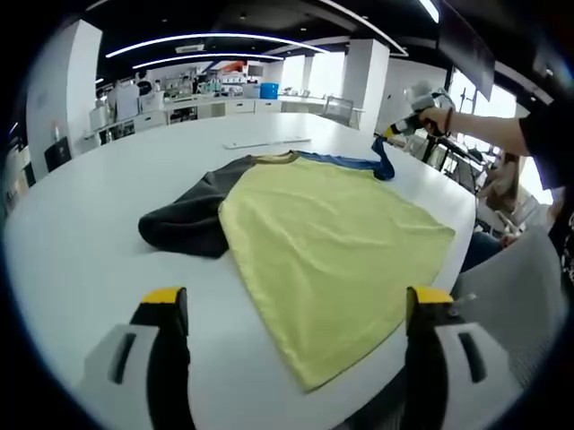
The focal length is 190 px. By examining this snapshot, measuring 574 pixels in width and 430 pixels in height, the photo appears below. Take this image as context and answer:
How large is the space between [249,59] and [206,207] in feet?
22.55

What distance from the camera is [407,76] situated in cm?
315.9

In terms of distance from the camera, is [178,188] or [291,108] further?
[291,108]

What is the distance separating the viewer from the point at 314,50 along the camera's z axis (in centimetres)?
426.4

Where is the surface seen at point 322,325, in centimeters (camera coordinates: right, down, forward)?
(2.6, 10.8, 15.6)

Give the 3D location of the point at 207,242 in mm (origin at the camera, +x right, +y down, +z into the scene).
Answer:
(-111, 38, 221)

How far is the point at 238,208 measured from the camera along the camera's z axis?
274 millimetres

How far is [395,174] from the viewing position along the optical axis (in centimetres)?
50.5

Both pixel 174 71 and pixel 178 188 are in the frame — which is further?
pixel 174 71

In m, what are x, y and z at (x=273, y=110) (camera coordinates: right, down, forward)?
(-0.301, -1.406, 2.348)

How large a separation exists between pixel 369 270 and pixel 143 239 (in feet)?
1.03

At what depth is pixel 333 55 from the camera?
3.99 meters

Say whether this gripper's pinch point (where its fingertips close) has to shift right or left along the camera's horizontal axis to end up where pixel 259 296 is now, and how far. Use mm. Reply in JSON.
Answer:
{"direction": "left", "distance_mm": 33}

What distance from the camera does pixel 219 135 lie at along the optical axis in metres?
0.62

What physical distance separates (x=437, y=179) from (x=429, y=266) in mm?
501

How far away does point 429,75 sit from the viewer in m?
2.72

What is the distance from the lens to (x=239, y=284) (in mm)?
185

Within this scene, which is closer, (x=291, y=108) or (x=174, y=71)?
(x=291, y=108)

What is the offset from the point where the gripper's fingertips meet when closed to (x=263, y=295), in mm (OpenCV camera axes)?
(-29, 34, 53)

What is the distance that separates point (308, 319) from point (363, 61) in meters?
4.75

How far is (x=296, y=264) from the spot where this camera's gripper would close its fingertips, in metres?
0.09

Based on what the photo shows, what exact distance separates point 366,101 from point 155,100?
3995mm

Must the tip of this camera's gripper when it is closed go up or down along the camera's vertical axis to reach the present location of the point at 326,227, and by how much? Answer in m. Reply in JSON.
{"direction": "up", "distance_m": 0.028}

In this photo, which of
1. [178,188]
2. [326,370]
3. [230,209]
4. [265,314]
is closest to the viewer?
[326,370]

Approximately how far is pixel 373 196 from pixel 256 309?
0.31 m

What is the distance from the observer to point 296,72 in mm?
4982

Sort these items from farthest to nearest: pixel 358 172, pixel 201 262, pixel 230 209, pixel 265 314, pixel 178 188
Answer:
pixel 358 172 > pixel 178 188 > pixel 230 209 > pixel 201 262 > pixel 265 314
